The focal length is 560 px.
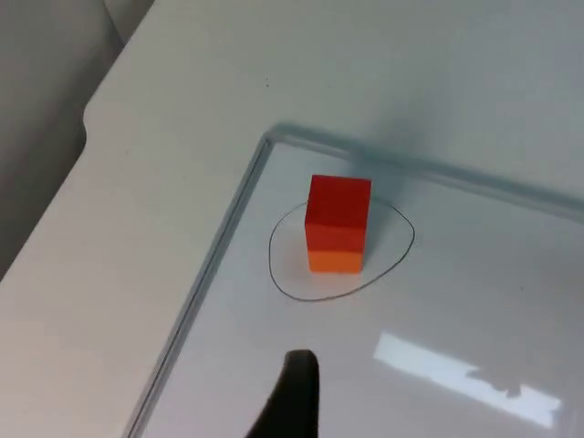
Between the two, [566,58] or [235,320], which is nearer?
[235,320]

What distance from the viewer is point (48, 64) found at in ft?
2.038

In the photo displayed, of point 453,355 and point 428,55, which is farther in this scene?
point 428,55

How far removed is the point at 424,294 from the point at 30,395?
376mm

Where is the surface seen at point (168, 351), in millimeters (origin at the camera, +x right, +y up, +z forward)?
(-117, -114, 520)

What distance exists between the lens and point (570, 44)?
643 millimetres

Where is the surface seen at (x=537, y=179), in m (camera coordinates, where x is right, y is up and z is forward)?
(0.247, 0.051, 0.573)

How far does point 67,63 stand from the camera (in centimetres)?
65.0

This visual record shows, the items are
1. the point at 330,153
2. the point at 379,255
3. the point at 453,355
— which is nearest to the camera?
the point at 453,355

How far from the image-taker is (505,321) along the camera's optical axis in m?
0.509

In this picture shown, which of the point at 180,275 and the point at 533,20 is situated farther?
the point at 533,20

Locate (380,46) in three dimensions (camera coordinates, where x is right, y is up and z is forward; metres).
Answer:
(0.100, 0.215, 0.664)

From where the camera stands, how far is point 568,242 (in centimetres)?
53.7

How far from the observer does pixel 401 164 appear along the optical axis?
592 mm

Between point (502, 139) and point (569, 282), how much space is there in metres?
0.167

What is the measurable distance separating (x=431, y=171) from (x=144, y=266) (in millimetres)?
310

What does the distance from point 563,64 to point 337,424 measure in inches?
18.31

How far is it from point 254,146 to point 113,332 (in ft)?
0.797

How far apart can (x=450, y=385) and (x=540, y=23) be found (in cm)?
44.0

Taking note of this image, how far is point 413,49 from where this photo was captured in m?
0.658

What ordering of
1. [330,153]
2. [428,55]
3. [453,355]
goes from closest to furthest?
[453,355] → [330,153] → [428,55]

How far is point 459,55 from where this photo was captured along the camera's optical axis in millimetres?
649

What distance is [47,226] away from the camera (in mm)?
594
